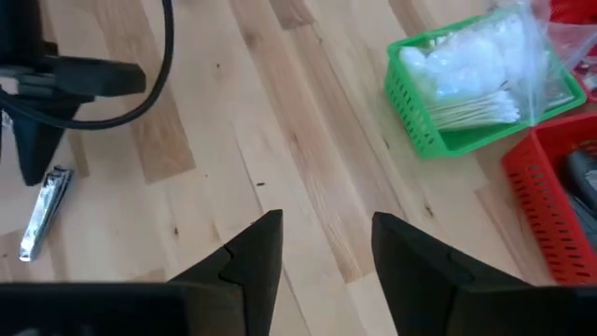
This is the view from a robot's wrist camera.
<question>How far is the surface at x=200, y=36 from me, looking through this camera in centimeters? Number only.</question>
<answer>32.0</answer>
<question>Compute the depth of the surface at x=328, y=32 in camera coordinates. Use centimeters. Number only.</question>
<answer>33.5</answer>
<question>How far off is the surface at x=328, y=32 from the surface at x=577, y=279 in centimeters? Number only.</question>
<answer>32.5</answer>
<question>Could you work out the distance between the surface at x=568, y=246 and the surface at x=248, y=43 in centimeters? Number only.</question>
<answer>34.9</answer>
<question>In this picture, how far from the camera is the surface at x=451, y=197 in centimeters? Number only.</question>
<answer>29.4</answer>
